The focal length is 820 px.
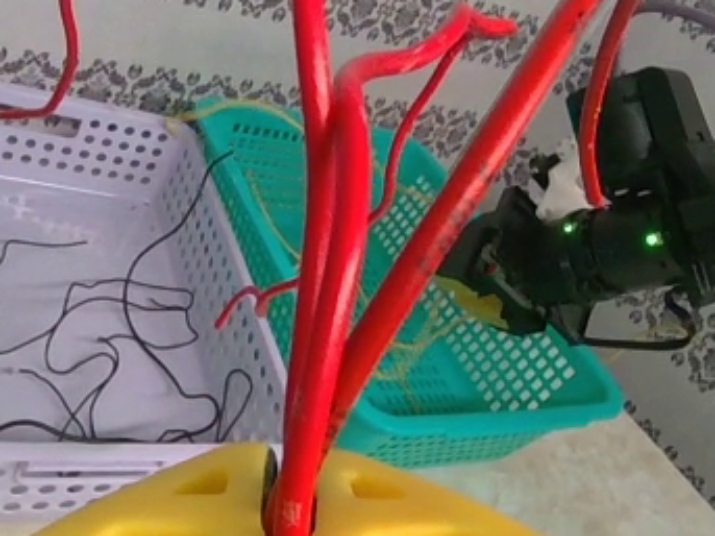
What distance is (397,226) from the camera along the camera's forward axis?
0.824 meters

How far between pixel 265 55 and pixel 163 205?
0.175 meters

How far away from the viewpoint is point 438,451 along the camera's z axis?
23.39 inches

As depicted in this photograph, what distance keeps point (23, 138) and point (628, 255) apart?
452mm

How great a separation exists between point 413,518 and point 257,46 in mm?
703

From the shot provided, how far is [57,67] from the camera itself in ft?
2.089

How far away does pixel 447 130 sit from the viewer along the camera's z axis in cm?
98.7

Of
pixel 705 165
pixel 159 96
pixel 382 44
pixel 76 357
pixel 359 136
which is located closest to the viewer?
pixel 359 136

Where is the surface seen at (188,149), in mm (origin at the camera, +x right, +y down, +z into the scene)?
(-142, -99, 672)

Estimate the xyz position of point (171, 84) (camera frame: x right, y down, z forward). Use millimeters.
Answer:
(-167, -165, 715)

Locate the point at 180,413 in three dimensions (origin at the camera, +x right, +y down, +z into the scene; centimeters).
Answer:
(-12.0, 9.7, 55.4)

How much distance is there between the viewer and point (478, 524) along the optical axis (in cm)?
7.7

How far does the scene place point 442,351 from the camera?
75.2 centimetres

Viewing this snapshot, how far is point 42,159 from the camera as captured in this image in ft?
2.109

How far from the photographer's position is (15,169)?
638 mm

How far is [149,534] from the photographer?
0.073 meters

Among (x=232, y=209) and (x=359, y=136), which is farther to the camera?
(x=232, y=209)

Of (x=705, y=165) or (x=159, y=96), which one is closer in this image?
(x=705, y=165)

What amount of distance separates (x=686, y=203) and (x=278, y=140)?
0.390 metres

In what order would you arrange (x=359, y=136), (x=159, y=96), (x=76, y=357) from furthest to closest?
(x=159, y=96)
(x=76, y=357)
(x=359, y=136)

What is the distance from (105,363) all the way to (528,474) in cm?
35.4

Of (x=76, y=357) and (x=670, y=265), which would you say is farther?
(x=76, y=357)

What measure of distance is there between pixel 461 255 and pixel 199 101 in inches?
12.23
